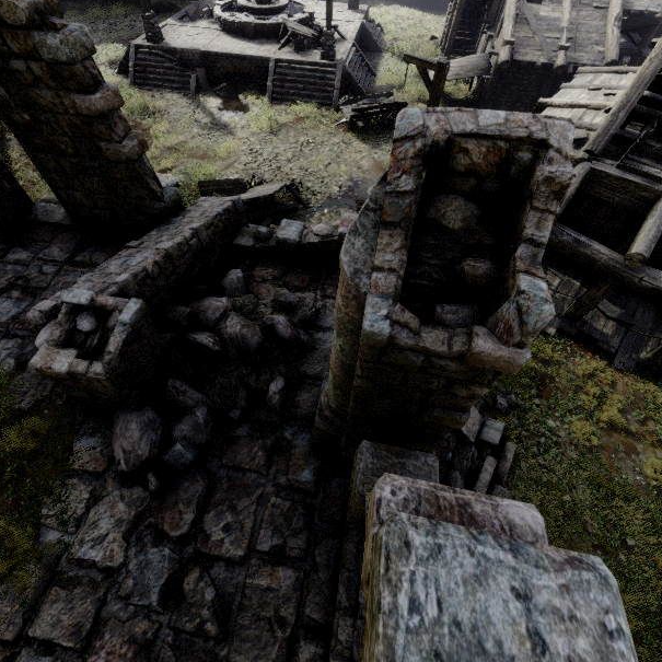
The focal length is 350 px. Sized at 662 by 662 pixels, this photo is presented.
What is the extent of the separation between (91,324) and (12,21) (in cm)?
552

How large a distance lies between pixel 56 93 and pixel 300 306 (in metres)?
6.52

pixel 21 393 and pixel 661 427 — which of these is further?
pixel 661 427

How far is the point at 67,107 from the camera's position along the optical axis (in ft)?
23.5

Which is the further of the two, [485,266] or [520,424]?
[520,424]

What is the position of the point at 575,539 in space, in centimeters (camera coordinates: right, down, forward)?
(447, 383, 646)

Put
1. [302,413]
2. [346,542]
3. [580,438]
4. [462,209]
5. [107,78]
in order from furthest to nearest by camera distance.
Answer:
1. [107,78]
2. [580,438]
3. [302,413]
4. [346,542]
5. [462,209]

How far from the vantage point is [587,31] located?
54.6 feet

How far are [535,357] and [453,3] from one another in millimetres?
23684

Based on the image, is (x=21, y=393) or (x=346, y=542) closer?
(x=346, y=542)

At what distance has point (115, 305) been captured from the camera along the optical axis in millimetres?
5768

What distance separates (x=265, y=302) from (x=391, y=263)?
594 cm

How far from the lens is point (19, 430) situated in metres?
6.45

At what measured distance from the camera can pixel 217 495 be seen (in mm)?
6074

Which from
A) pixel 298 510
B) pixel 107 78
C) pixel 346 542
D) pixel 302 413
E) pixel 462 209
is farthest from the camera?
pixel 107 78

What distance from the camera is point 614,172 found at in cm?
957

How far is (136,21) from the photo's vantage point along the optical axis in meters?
26.6

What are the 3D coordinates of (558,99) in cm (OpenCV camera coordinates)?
(836, -853, 1287)

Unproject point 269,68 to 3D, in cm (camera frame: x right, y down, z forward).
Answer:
(-332, -1416, 1879)

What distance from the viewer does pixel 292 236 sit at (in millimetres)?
8858

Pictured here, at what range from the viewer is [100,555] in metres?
5.53

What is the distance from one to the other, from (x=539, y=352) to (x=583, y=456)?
283 cm

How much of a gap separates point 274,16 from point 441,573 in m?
28.8
